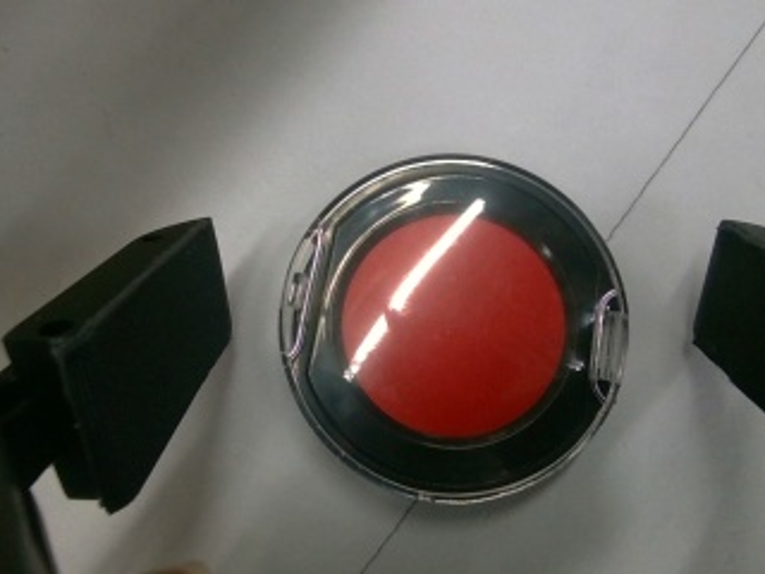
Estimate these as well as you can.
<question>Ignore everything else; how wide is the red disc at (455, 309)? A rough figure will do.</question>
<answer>0.04 m.</answer>
